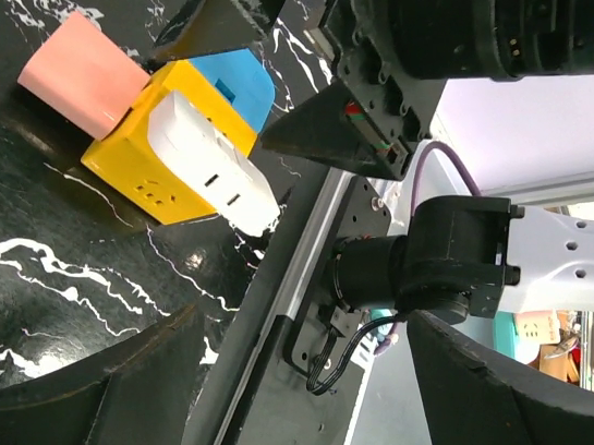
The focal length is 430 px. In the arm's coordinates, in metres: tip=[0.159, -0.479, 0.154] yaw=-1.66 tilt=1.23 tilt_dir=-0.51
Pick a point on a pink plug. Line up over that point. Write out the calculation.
Pink plug: at (79, 73)
Spot straight below the gripper: (120, 324)
Gap right in the image ≈ -0.051 m
Gap up in the image ≈ 0.112 m
Image right, in the arm's axes = (cos(yaw), sin(yaw)) = (cos(-1.66), sin(-1.66)) = (-0.089, -0.996)
Image up, in the arm's axes = (-sin(yaw), cos(yaw)) = (0.996, -0.089)
Move = gap right · image right + gap up · image up = -0.051 · (-0.089, -0.996) + 0.112 · (0.996, -0.089) = (0.116, 0.041) m
Target = tip + move = (0.159, -0.479) + (0.116, 0.041) = (0.275, -0.438) m
Length of the move = √(0.116² + 0.041²) = 0.123 m
Lined up to begin with (within 0.02 m)? 0.123 ≥ 0.02, so no
